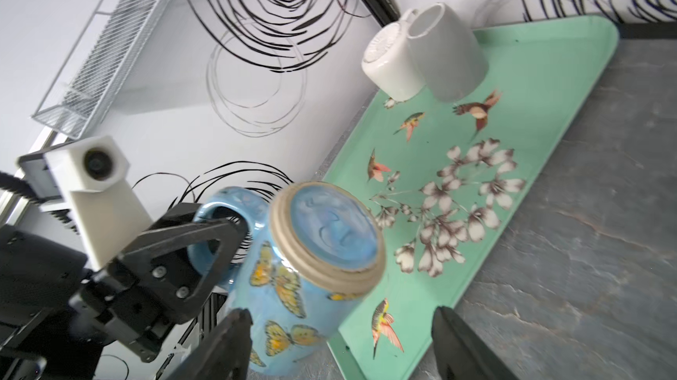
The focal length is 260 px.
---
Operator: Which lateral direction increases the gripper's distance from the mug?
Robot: left
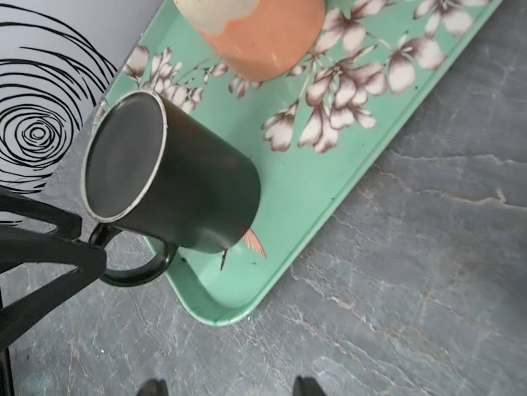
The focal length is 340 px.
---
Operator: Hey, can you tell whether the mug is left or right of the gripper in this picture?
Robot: left
